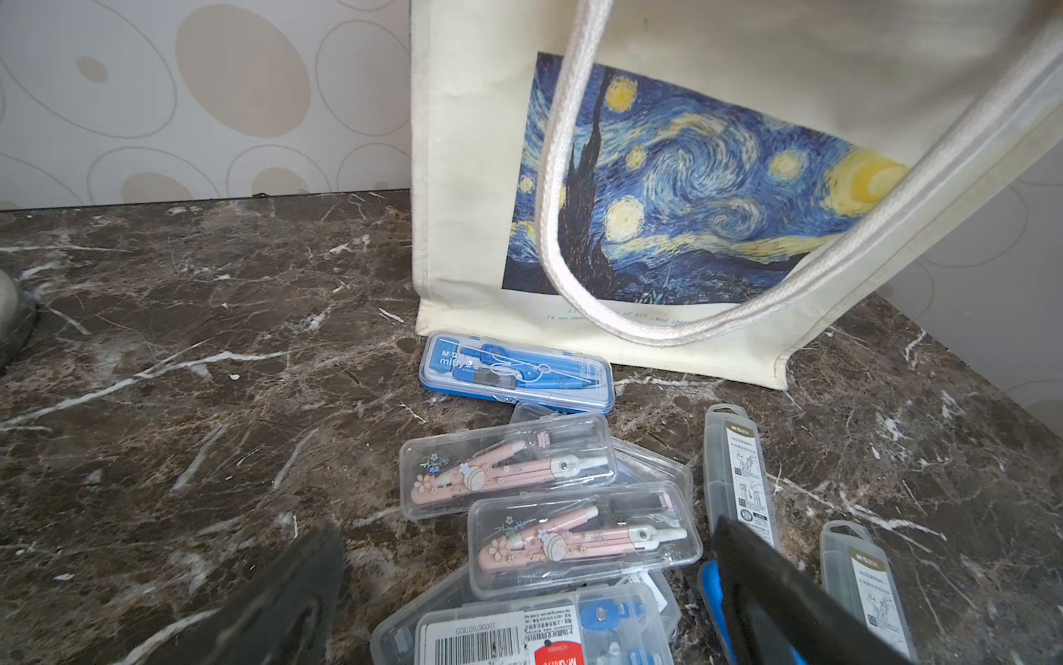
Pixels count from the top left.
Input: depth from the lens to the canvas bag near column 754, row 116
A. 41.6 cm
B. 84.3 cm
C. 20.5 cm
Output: C.
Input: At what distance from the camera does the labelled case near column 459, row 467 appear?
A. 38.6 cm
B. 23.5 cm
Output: B.
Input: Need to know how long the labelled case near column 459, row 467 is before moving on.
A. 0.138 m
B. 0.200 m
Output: A.
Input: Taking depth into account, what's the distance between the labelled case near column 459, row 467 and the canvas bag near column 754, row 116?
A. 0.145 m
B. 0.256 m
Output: B.
